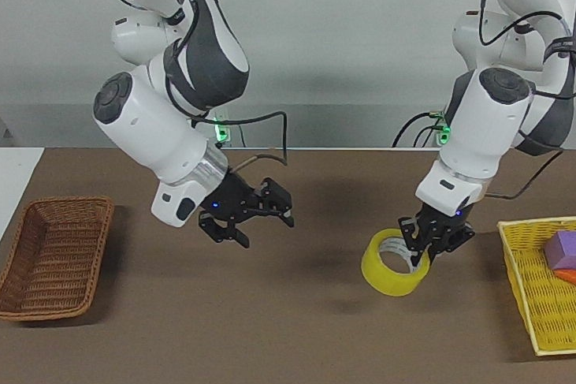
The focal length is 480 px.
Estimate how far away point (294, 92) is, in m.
1.86
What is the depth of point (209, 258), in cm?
104.6
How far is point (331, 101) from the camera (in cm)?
191.9
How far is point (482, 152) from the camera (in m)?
0.66
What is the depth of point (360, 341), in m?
0.94
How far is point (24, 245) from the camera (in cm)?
100.5
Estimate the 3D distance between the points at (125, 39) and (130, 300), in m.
0.58
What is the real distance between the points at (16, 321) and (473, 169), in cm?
85.5
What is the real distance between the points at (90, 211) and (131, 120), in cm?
58.2
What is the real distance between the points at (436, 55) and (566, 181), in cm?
79.6
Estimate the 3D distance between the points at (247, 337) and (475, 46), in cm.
84.9
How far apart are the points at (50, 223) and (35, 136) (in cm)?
119.0
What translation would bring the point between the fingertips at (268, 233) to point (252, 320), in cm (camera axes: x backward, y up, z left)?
-12.1, -17.2, 4.5
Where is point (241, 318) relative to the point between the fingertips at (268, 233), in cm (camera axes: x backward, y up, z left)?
-12.6, -16.8, 6.8
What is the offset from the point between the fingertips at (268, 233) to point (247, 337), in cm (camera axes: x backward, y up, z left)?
-9.8, -20.2, 5.1
